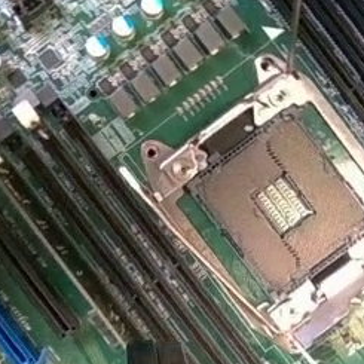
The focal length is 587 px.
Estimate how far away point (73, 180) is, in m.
0.226
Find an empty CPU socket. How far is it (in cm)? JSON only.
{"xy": [290, 203], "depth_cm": 22.9}
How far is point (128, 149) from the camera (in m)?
0.230
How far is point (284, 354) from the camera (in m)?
0.230
